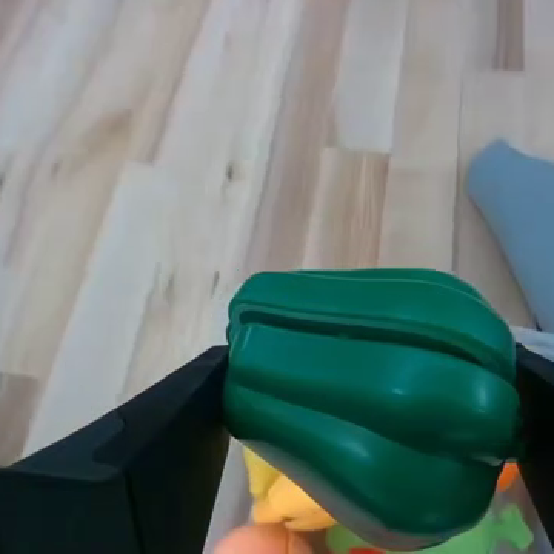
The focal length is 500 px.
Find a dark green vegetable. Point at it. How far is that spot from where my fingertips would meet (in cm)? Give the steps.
Where the fingertips would meet: pixel (363, 369), depth ~ 11.0 cm
Dark green vegetable: pixel (368, 403), depth ~ 7.8 cm
Ahead = object depth - fingertip depth = 7.8 - 11.0 = -3.2 cm
Right of the fingertips ~ -0.2 cm
Down from the fingertips ~ 0.0 cm
Straight-line distance = sqrt(ahead**2 + right**2 + down**2) = sqrt((-3.2)**2 + (-0.2)**2 + 0.0**2) = 3.2 cm
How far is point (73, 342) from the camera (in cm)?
28.7
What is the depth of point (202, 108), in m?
0.349
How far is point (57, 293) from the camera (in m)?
0.299
